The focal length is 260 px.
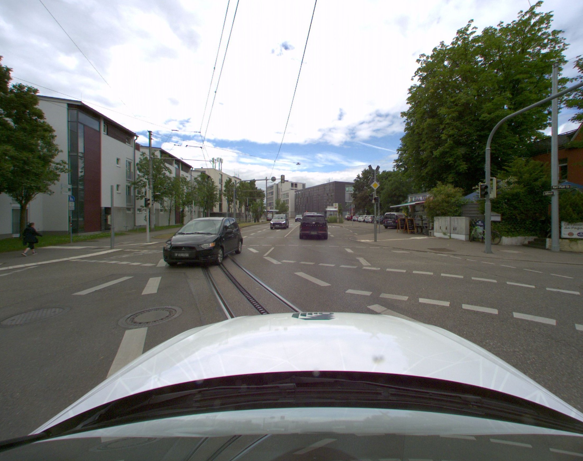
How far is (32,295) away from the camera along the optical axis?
576 centimetres

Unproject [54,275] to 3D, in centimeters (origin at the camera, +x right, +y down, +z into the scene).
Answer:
(-666, 124, 791)

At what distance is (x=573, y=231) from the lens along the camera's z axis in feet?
35.9

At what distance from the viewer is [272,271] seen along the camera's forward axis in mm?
7469

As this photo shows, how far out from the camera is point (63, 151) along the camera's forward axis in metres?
22.2

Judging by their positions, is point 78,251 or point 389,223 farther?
point 389,223

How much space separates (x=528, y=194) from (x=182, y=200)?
4058 cm

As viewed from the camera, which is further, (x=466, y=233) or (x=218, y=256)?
(x=466, y=233)

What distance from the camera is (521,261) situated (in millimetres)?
9249

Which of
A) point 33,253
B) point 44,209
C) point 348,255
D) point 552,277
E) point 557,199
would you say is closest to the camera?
point 552,277

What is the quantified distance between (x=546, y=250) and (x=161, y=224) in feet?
134

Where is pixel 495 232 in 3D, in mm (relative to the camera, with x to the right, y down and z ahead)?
(11036, 103, 13087)

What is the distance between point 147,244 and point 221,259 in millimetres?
9745

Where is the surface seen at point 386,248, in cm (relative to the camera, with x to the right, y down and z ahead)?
(487, 88, 1279)

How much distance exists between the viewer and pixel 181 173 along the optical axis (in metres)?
46.0

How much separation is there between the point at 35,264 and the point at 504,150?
90.1 feet

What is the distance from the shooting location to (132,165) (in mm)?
30617

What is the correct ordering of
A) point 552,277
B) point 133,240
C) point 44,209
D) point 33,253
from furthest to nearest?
point 44,209 → point 133,240 → point 33,253 → point 552,277

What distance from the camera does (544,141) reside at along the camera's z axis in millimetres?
19927

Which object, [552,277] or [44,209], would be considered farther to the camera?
[44,209]

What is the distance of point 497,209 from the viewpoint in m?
12.7

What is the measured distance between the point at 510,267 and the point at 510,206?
698 cm

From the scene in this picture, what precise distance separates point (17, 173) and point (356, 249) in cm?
1736
